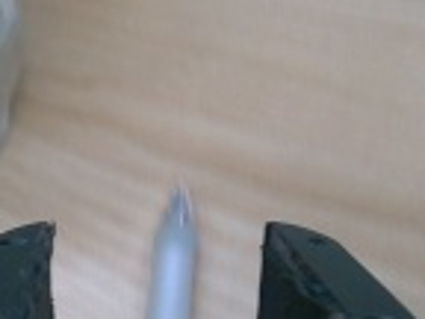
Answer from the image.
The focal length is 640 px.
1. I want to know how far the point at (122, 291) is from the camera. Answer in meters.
0.175 m
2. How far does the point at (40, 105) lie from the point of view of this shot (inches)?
8.9 in
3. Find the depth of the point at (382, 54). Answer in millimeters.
228 mm
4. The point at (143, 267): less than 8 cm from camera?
No
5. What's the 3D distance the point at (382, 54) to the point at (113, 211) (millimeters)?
104 mm
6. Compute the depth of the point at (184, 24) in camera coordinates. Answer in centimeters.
24.8 cm
